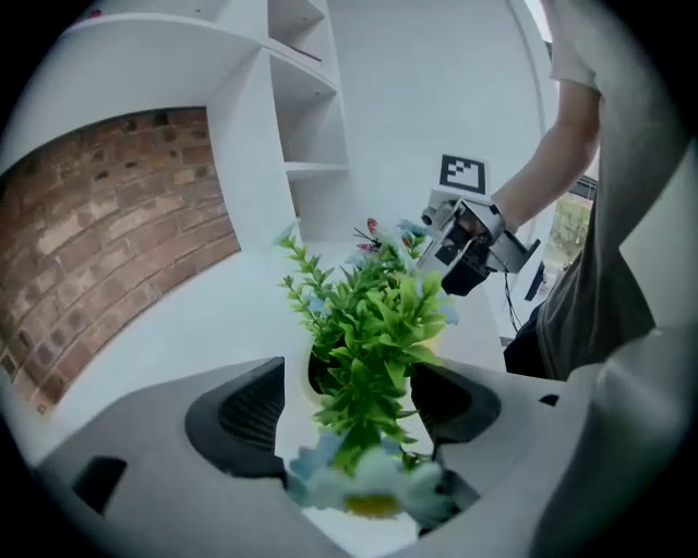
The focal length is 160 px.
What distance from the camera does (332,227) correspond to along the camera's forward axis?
57.7cm

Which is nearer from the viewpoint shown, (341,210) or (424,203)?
(424,203)

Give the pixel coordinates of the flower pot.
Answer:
(308, 377)

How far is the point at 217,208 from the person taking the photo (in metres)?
0.391

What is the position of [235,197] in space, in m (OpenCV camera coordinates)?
(-0.270, -0.190, 0.320)

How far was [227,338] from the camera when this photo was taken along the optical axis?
24.6 cm

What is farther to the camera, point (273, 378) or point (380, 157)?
point (380, 157)

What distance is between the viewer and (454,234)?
6.19 inches

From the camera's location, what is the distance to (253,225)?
1.116ft

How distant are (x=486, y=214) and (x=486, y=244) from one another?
0.042 metres

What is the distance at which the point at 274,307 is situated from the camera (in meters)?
0.311

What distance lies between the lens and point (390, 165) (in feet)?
1.328

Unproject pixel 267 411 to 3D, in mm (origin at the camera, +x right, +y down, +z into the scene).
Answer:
(-38, 63, 60)

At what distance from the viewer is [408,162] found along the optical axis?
0.385m

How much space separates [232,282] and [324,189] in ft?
1.319

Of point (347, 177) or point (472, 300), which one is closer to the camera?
point (472, 300)

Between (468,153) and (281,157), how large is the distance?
447mm

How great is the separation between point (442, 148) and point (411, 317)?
1.616 ft
